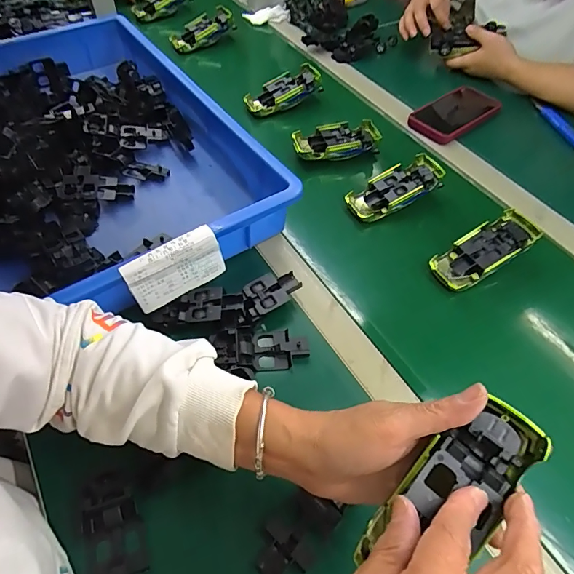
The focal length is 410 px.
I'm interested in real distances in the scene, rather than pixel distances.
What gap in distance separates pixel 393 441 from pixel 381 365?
0.189 metres

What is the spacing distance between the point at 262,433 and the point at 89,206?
15.12 inches

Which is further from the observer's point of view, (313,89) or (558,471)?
(313,89)

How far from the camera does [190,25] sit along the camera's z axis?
834 mm

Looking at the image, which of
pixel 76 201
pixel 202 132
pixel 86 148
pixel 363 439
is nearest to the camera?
pixel 363 439

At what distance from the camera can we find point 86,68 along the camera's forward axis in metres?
0.736

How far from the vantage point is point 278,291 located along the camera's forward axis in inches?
17.69

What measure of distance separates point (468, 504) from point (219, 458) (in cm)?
16.5

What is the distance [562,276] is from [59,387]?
562 mm

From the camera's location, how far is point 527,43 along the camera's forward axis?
0.832m

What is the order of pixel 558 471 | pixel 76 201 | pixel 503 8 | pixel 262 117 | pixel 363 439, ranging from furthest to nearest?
pixel 503 8 → pixel 262 117 → pixel 76 201 → pixel 558 471 → pixel 363 439

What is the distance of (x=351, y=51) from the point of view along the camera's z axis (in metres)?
0.813

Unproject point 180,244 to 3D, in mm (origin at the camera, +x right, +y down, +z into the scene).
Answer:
(-110, -42, 410)

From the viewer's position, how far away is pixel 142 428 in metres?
0.304

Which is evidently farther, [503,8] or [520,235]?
[503,8]

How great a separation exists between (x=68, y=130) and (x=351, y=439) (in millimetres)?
556

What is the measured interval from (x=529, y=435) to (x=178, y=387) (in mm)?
228

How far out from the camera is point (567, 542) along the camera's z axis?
35.5cm

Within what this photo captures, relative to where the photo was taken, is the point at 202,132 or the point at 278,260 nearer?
the point at 278,260

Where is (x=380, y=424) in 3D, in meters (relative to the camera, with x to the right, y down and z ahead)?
(0.056, 0.084, 0.248)

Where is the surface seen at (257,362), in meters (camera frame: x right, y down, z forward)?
(-0.032, 0.079, 0.420)

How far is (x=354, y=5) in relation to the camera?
983 mm

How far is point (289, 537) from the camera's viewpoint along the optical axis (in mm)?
318
